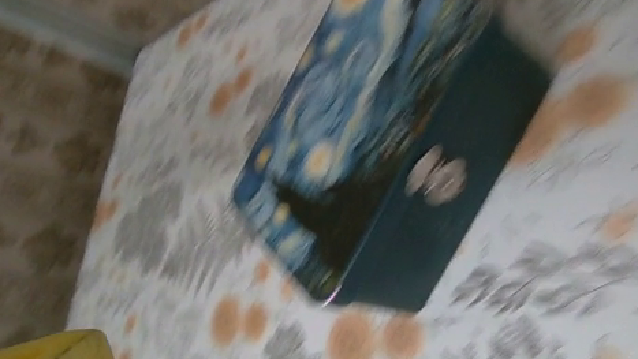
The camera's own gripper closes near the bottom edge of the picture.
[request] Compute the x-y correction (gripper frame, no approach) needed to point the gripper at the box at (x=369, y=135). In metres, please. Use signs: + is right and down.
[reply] [-0.001, 0.040]
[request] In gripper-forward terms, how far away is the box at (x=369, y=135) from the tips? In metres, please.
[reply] 0.185
